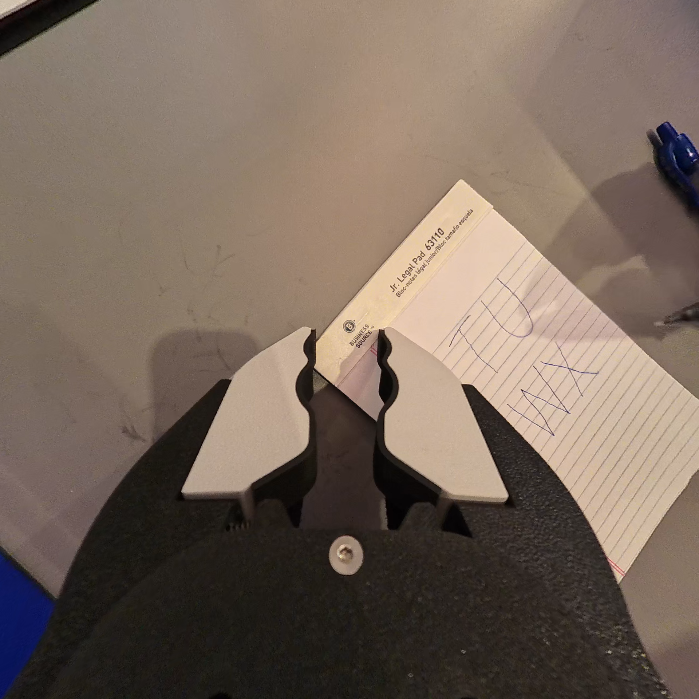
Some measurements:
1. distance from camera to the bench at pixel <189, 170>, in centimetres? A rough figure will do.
14
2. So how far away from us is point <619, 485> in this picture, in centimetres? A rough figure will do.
16
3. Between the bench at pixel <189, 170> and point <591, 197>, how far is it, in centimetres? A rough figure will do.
22
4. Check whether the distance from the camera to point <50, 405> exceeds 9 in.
no
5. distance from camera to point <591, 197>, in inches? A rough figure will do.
7
